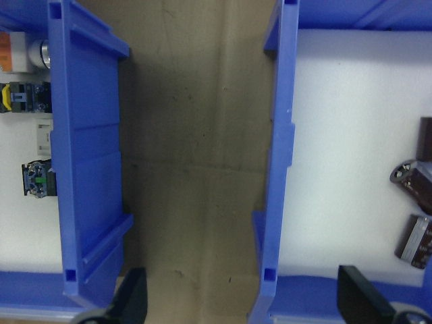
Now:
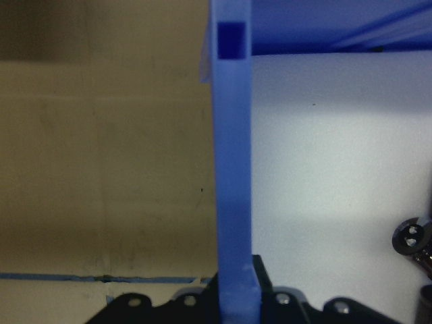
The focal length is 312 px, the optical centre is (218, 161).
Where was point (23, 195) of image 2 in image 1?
out of view
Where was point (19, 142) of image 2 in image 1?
out of view
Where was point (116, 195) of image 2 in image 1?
out of view
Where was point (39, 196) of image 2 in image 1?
out of view
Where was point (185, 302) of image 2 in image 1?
on the gripper
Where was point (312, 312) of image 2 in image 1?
on the gripper
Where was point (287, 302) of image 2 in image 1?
on the gripper
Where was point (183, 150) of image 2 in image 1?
out of view
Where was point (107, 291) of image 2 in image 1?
out of view
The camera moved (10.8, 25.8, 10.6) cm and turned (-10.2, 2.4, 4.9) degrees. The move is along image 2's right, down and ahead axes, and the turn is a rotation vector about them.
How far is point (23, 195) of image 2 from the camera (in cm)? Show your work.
Match in image 1: out of view, so can't triangulate
Depth ≈ 36.4 cm
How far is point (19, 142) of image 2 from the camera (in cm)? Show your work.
Match in image 1: out of view, so can't triangulate
Depth ≈ 34.4 cm
